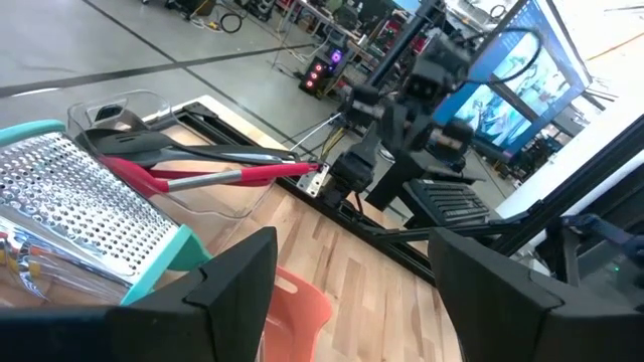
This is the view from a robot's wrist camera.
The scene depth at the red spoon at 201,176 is 463 mm.
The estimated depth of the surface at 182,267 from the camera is 408 mm.
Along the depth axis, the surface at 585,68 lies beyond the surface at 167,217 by 718 mm.
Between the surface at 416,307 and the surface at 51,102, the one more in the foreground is the surface at 416,307.
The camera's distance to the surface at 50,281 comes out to 296 mm.
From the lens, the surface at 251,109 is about 3064 mm away.
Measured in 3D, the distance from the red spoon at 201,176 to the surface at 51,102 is 1859 mm.
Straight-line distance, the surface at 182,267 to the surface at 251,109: 2824 mm.
